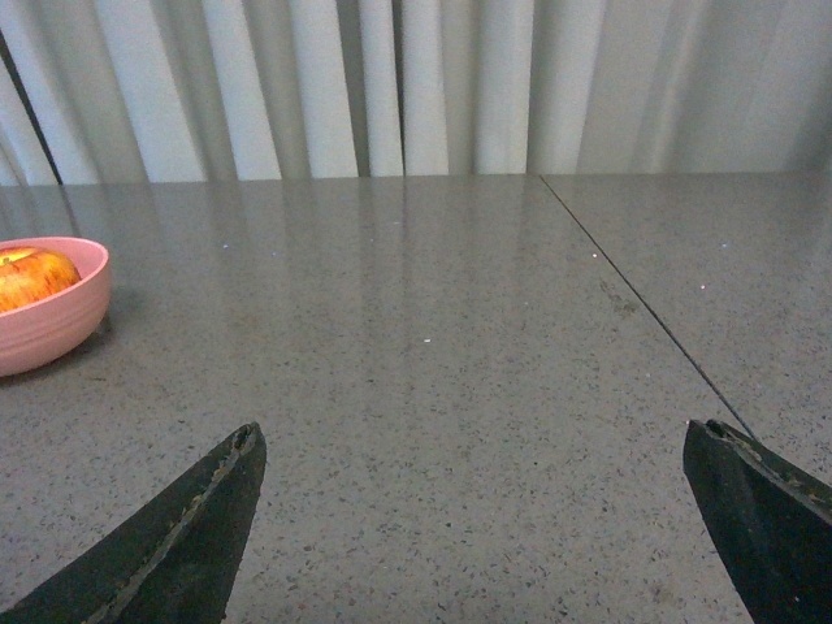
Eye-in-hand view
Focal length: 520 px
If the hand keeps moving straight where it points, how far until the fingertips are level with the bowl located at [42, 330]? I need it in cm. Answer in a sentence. The bowl is 18.9 cm ahead.
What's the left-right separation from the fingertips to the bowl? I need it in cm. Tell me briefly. Looks like 23.6 cm left.
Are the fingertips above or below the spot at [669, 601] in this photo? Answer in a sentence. The fingertips appear above the spot at [669, 601] in the photo.
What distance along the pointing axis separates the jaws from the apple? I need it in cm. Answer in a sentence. The apple is 22.7 cm ahead.
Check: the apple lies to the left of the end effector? yep
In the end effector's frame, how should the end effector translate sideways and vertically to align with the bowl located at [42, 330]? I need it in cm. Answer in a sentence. The gripper should go 23.6 cm left and 9.3 cm down.
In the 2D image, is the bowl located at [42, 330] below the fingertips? Nope.
